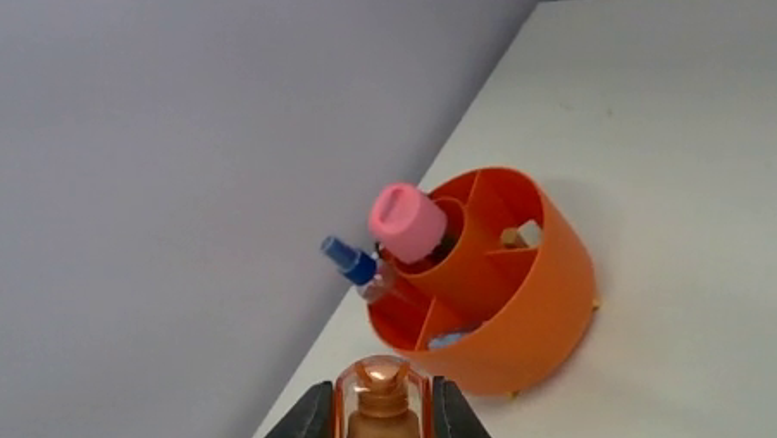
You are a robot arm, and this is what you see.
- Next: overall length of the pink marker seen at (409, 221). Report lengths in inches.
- Looks like 2.2 inches.
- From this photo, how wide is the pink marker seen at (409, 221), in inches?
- Maybe 1.6 inches.
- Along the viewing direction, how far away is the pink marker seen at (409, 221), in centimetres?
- It's about 41.4 centimetres away.
